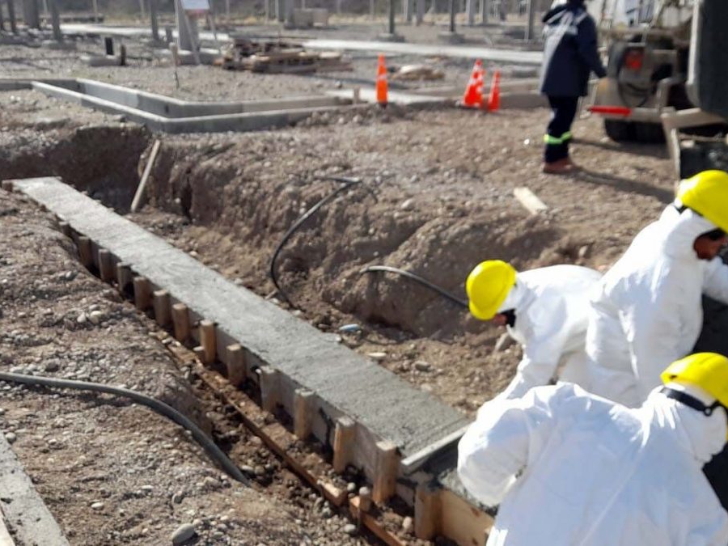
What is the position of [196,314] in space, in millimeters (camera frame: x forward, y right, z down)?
(6077, -1346, 333)

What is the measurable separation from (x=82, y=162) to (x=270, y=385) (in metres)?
6.29

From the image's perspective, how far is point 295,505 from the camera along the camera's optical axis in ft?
15.0

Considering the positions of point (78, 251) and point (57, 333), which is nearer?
point (57, 333)

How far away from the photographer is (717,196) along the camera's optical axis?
330 centimetres

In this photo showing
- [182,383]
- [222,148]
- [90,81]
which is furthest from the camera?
[90,81]

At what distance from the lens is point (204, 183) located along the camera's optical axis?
28.4 ft

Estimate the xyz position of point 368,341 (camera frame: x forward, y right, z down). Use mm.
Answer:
(6219, 37, 568)

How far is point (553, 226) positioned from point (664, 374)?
12.1 ft

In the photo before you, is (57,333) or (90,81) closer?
(57,333)

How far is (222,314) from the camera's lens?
19.8 ft

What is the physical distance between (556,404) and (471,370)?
120 inches

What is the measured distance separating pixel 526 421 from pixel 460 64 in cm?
1685

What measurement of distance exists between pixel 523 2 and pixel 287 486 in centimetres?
3222

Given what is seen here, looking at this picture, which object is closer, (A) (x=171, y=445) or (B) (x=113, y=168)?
(A) (x=171, y=445)

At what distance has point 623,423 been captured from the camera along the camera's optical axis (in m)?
2.34

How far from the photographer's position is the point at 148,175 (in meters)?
9.41

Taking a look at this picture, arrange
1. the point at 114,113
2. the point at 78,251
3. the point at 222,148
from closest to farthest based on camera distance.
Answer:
the point at 78,251
the point at 222,148
the point at 114,113

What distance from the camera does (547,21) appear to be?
7.49 meters

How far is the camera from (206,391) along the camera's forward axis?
5.69 m

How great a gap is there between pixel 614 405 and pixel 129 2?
5378 centimetres

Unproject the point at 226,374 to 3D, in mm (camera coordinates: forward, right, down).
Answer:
(5848, -1064, 785)

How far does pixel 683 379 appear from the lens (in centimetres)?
231
